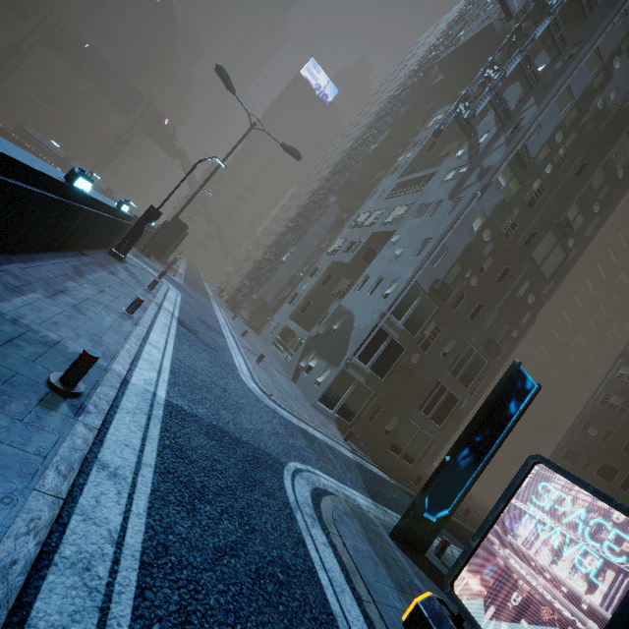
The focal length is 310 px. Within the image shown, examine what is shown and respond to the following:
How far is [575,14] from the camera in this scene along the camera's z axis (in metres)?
20.5

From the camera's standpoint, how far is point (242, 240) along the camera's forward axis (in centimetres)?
7738

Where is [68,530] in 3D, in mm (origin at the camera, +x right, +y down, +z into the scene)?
(-2214, 1940, 2828)

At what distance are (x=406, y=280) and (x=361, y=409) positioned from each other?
7.45 metres

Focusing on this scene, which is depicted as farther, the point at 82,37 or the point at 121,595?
the point at 82,37

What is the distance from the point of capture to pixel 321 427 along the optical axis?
13.3 meters

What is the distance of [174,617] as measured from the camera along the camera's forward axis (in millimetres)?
2766

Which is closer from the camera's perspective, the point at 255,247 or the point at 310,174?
the point at 255,247

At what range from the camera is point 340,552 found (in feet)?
18.2

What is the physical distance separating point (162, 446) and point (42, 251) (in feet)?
24.2

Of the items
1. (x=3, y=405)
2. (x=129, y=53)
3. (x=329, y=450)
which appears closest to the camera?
(x=3, y=405)

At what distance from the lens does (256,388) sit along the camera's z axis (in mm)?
11586

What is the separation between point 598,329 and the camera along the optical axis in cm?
5128

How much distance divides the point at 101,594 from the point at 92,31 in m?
86.8

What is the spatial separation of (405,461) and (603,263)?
5073cm

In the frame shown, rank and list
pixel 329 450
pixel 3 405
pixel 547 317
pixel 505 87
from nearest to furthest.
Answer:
pixel 3 405 < pixel 329 450 < pixel 505 87 < pixel 547 317

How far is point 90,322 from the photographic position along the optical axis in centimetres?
684

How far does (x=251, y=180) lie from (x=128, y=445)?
8131cm

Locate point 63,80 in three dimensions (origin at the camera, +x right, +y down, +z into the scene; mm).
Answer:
(-46309, -43228, 58000)

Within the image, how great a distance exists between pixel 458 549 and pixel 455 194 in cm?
1729

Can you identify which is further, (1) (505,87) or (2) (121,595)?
(1) (505,87)

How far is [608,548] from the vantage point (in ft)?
74.4

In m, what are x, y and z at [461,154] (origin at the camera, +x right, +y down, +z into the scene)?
(9.75, -10.60, 20.88)
